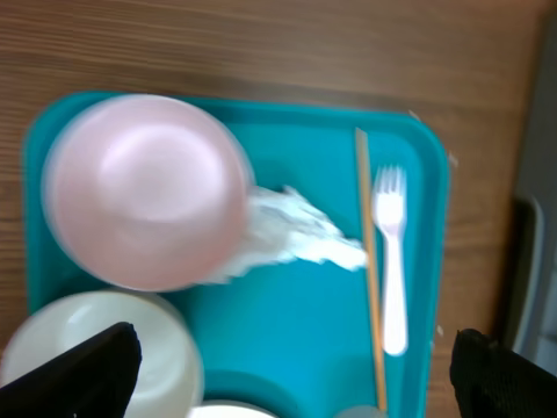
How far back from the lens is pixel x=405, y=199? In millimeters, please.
about 302 millimeters
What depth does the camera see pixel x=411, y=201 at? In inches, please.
about 11.9 inches
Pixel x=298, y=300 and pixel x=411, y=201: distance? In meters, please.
about 0.122 meters
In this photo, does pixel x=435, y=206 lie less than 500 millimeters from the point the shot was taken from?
yes
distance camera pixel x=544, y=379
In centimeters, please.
about 6.4 centimeters
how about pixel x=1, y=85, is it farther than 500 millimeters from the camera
no
